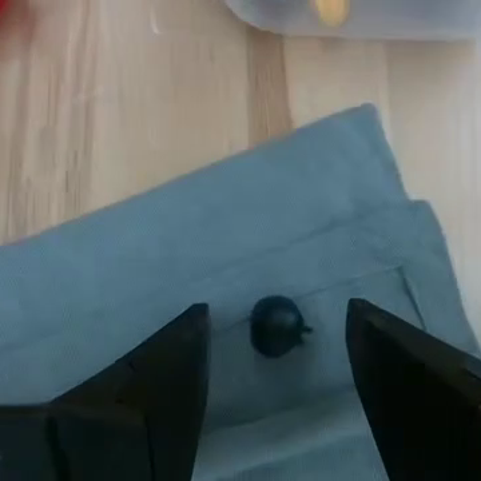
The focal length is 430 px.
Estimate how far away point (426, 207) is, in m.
0.13
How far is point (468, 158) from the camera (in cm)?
13.3
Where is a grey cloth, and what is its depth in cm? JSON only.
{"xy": [140, 282], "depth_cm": 11.4}
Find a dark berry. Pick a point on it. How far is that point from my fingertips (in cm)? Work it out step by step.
Where the fingertips would meet: at (277, 320), depth ≈ 11.0 cm
Dark berry: at (275, 325), depth ≈ 11.1 cm
Ahead = object depth − fingertip depth = 11.1 − 11.0 = 0.1 cm
Right of the fingertips ≈ 0.0 cm
Down from the fingertips ≈ 0.2 cm
Distance = √(ahead² + right² + down²) = √(0.1² + 0.0² + 0.2²) = 0.2 cm
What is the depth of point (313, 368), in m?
0.11
